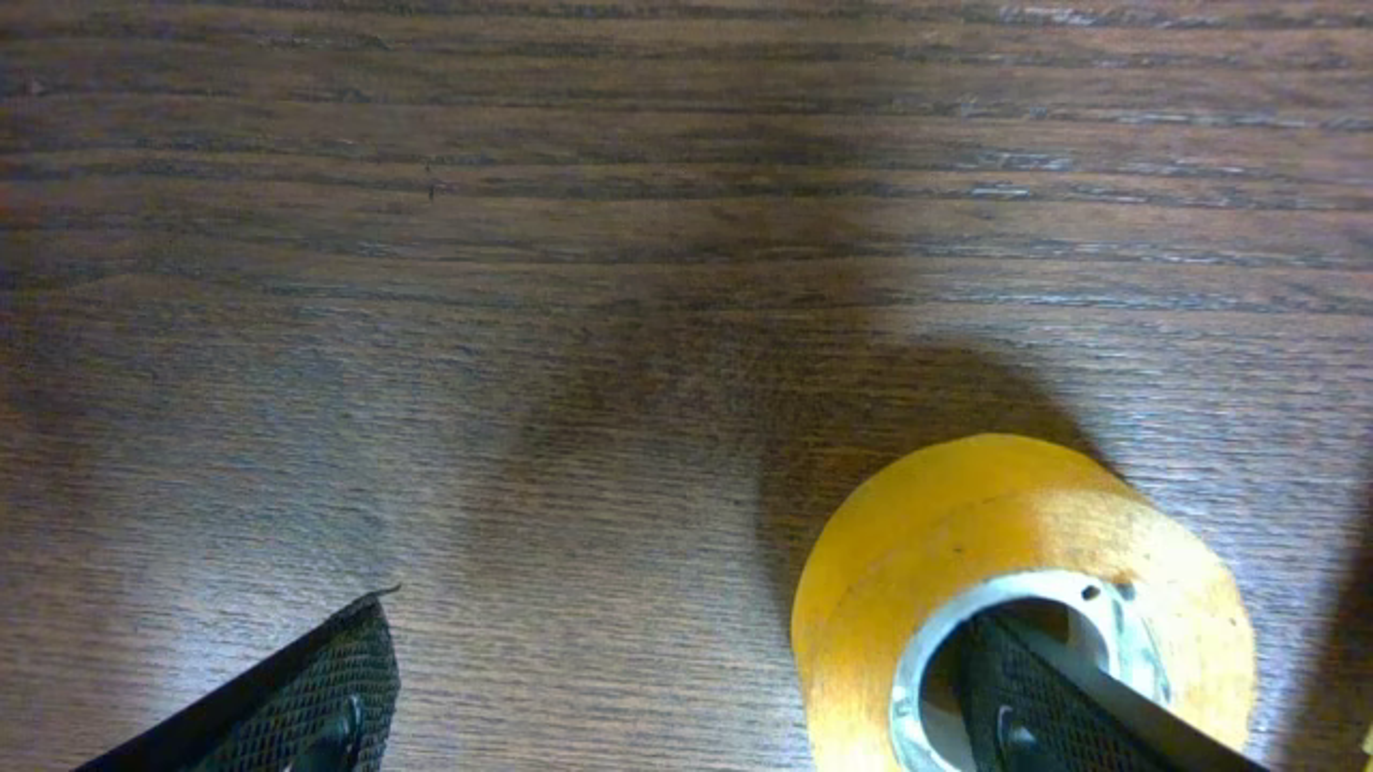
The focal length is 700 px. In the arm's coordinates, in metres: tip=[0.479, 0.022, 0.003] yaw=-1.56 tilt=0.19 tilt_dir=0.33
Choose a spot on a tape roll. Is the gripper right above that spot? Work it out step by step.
Tape roll: pixel (994, 522)
Where the gripper would land: (683, 597)
Offset right in the image: about 0.036 m
Offset up in the image: about 0.023 m
Image right, in the arm's axes = (cos(yaw), sin(yaw)) = (cos(-1.56), sin(-1.56)) = (0.011, -1.000)
Image up, in the arm's axes = (-sin(yaw), cos(yaw)) = (1.000, 0.011)
Move = offset right * image right + offset up * image up = 0.036 * (0.011, -1.000) + 0.023 * (1.000, 0.011) = (0.023, -0.036) m
Goal = tip + move = (0.479, 0.022) + (0.023, -0.036) = (0.502, -0.014) m
Length of the move = sqrt(0.023^2 + (-0.036)^2) = 0.043 m
Lined up (within 0.02 m)? 0.043 >= 0.02, so no
